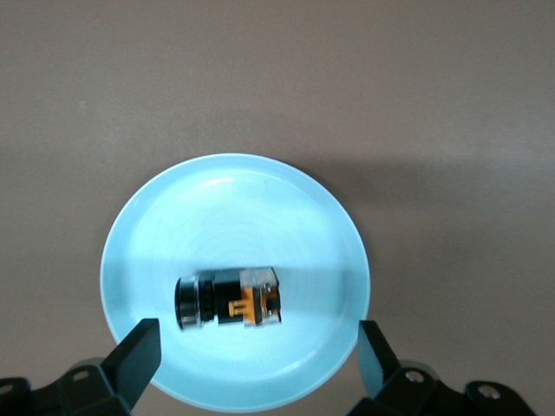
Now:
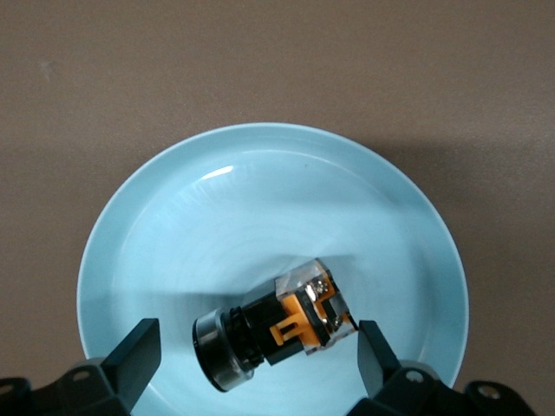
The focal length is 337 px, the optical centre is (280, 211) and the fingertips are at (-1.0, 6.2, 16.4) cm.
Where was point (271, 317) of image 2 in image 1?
[231, 295]
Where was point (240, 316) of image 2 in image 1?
[210, 284]
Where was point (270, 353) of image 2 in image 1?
[222, 316]
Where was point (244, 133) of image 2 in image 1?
[223, 159]
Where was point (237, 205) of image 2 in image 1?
[216, 208]
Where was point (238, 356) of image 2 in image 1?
[201, 311]
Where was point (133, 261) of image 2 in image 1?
[140, 244]
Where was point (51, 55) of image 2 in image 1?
[87, 96]
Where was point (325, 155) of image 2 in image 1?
[279, 176]
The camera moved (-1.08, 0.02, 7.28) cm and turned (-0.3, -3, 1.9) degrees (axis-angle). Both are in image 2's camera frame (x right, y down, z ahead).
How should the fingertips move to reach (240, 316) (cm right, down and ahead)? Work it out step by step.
In image 1: (210, 284)
Lens distortion: small
With the camera's turn undone = (210, 284) rotated by (0.3, 3, -1.9) degrees = (231, 283)
Shift in y = 283 - 316 = -33 px
Pixels from centre = 283 - 211 = 72 px
Depth = (focal length * move down - pixels from centre * move ahead) / shift = (337 * 0.02 - 72 * 7.28) / (-33) = (6.74 - 524.16) / (-33) = -517.42 / (-33) = 15.7 cm
Right of the camera = (x - centre x) * depth / focal length = (240 - 280) * 15.7 / 337 = -1.9 cm
Down from the camera = (y - centre y) * depth / focal length = (316 - 211) * 15.7 / 337 = 4.9 cm
Offset = (right, down, depth) - fingertips = (-1.9, 4.9, 15.7) - (-1.0, 6.2, 16.4) = (-0.9, -1.3, -0.7) cm
Would the fingertips close on that exact spot? maybe
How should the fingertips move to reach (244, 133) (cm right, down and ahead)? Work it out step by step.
In image 1: (223, 159)
Lens distortion: small
With the camera's turn undone = (223, 159) rotated by (0.3, 3, -1.9) degrees = (239, 159)
Shift in y = 159 - 133 = 26 px
Pixels from centre = 159 - 211 = -52 px
Depth = (focal length * move down - pixels from centre * move ahead) / shift = (337 * 0.02 - (-52) * 7.28) / 26 = (6.74 - (-378.56)) / 26 = 385.3 / 26 = 14.8 cm
Right of the camera = (x - centre x) * depth / focal length = (244 - 280) * 14.8 / 337 = -1.6 cm
Down from the camera = (y - centre y) * depth / focal length = (133 - 211) * 14.8 / 337 = -3.4 cm
Offset = (right, down, depth) - fingertips = (-1.6, -3.4, 14.8) - (-1.0, 6.2, 16.4) = (-0.6, -9.6, -1.6) cm
Would the fingertips close on that exact spot? no
